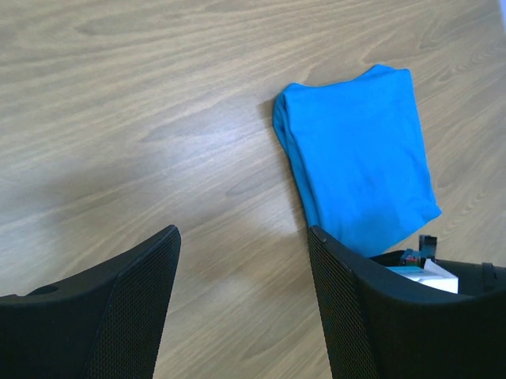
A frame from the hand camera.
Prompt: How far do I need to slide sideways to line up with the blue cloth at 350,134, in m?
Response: Roughly 0.116 m to the right.

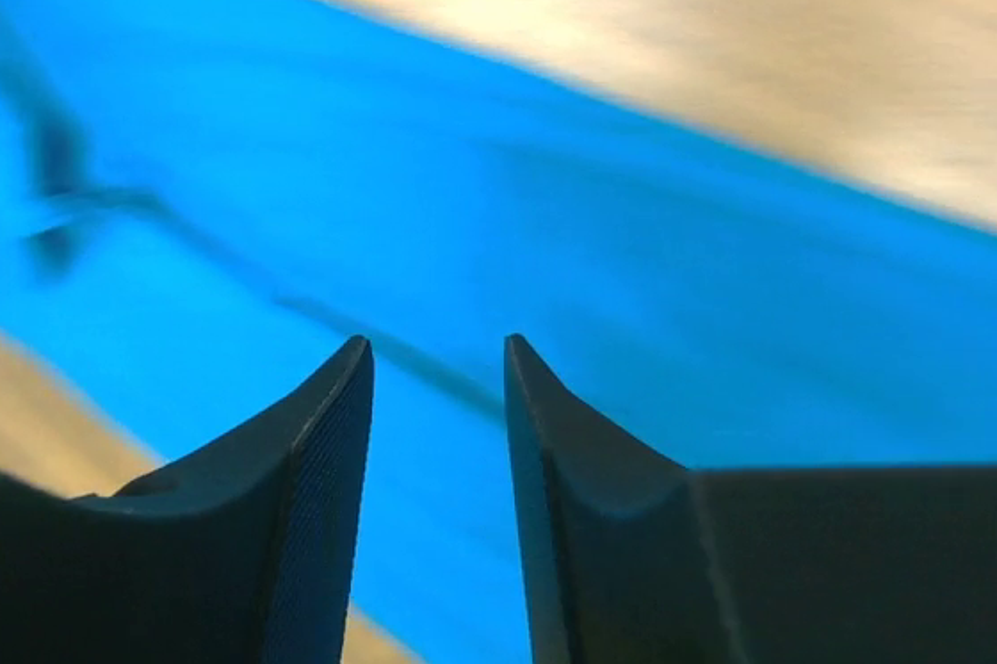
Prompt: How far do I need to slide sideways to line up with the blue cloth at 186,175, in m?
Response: Roughly 0.102 m to the left.

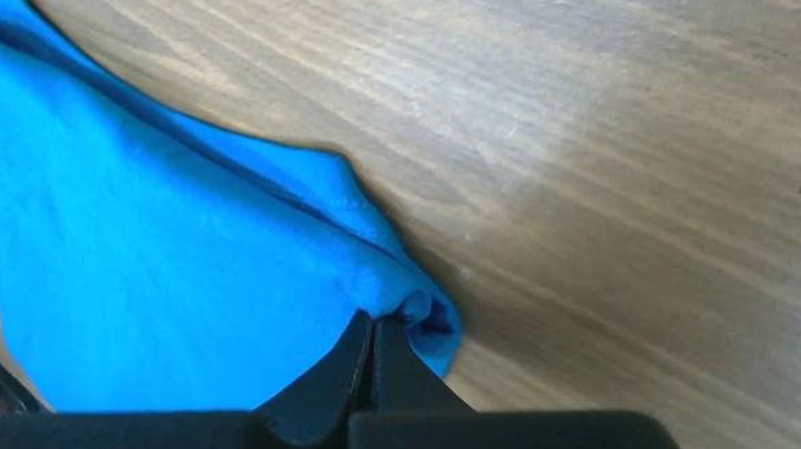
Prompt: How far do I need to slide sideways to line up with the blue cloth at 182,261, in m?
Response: Roughly 0.069 m to the left.

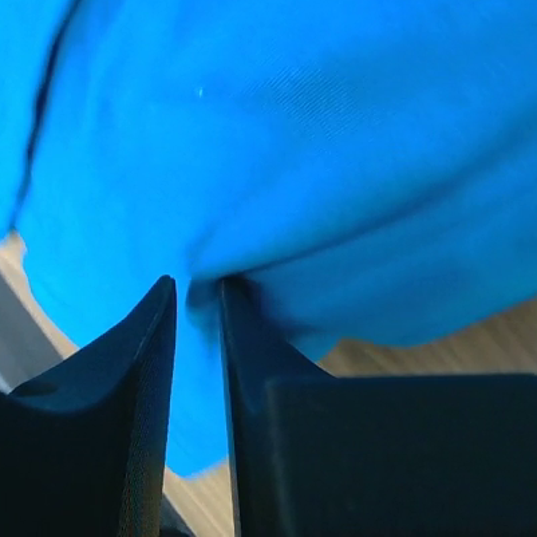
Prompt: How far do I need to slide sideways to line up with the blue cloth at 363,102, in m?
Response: Roughly 0.031 m to the right.

